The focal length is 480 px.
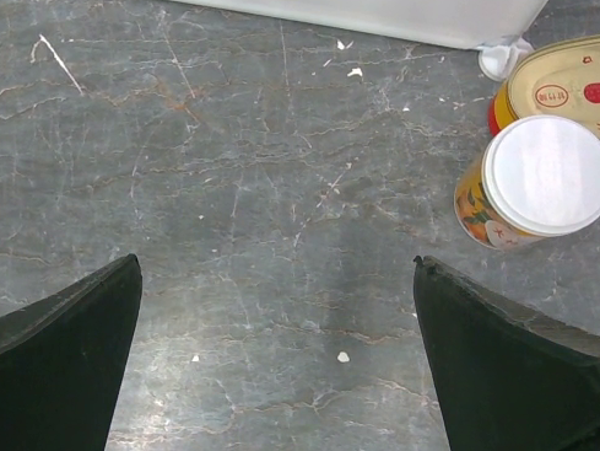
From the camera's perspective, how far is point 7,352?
0.077m

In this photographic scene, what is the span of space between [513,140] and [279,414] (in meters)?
0.217

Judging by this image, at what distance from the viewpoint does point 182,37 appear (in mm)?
367

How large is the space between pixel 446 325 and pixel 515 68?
242mm

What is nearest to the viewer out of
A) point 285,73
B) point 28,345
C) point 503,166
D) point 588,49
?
point 28,345

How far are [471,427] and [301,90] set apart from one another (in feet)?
0.942

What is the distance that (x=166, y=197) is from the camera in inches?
13.46

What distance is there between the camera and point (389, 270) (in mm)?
324

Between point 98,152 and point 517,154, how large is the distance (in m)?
0.283

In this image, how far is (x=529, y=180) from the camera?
0.845ft

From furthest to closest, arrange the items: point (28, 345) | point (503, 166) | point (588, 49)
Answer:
1. point (588, 49)
2. point (503, 166)
3. point (28, 345)

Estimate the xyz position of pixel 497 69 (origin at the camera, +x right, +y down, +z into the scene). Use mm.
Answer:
(139, -110, 341)

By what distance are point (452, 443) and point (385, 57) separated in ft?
0.971

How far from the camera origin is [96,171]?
1.143 ft

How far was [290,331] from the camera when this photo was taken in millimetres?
319

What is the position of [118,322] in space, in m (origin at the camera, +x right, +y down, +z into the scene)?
(-0.049, 0.026, 0.127)

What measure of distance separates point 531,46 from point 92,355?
362 mm

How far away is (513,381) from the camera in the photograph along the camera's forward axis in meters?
0.089

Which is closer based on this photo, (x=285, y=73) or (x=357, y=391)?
(x=357, y=391)

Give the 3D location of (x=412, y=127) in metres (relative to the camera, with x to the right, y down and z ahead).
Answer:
(0.080, -0.070, 0.343)

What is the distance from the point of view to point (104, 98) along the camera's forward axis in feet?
1.181

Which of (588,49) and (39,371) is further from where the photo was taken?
(588,49)

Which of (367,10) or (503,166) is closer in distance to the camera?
(503,166)
